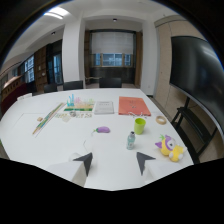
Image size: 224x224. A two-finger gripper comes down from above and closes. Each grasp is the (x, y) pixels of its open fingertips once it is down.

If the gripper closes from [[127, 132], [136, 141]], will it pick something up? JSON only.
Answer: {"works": true}

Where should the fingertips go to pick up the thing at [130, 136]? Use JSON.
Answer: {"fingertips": [[124, 139], [138, 136]]}

